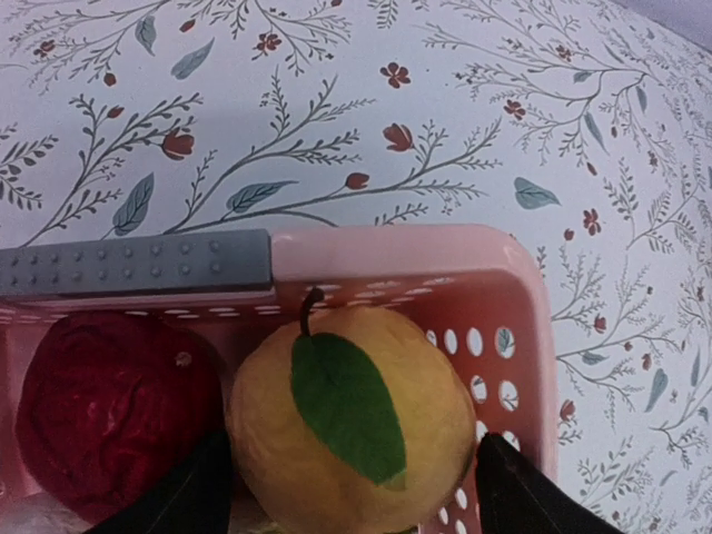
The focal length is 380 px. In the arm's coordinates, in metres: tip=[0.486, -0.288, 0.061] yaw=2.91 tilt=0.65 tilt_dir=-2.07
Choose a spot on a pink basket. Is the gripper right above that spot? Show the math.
Pink basket: at (506, 278)
Going straight down, the gripper lands at: (354, 454)
Error right in the picture: about 0.033 m
Error up in the picture: about 0.046 m
Picture right, in the arm's axes = (cos(yaw), sin(yaw)) = (cos(2.91), sin(2.91)) = (-0.973, 0.230)
Picture up, in the arm's axes = (-sin(yaw), cos(yaw)) = (-0.230, -0.973)
Move = error right * picture right + error up * picture up = 0.033 * (-0.973, 0.230) + 0.046 * (-0.230, -0.973) = (-0.043, -0.037) m
Target = tip + move = (0.486, -0.288) + (-0.043, -0.037) = (0.443, -0.325) m
Length of the move = sqrt((-0.043)^2 + (-0.037)^2) = 0.057 m
Lined up (within 0.02 m)? 0.057 >= 0.02, so no
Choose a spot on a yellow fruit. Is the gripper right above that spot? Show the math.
Yellow fruit: at (267, 435)
Going straight down, the gripper lands at: (354, 454)
Error right in the picture: about -0.023 m
Error up in the picture: about 0.009 m
Picture right, in the arm's axes = (cos(yaw), sin(yaw)) = (cos(2.91), sin(2.91)) = (-0.973, 0.230)
Picture up, in the arm's axes = (-sin(yaw), cos(yaw)) = (-0.230, -0.973)
Move = error right * picture right + error up * picture up = -0.023 * (-0.973, 0.230) + 0.009 * (-0.230, -0.973) = (0.020, -0.014) m
Target = tip + move = (0.486, -0.288) + (0.020, -0.014) = (0.506, -0.302) m
Length of the move = sqrt(0.020^2 + (-0.014)^2) = 0.024 m
Lined up (within 0.02 m)? 0.024 >= 0.02, so no
